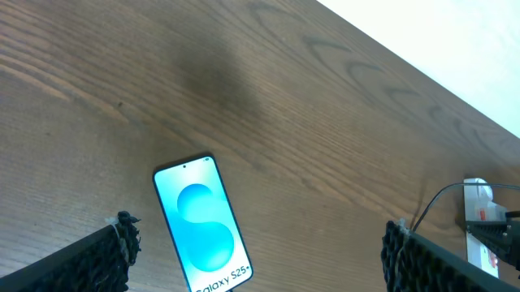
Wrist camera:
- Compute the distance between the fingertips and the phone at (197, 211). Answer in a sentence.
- The separation between the fingertips and the phone at (197, 211) measures 22.4 cm.
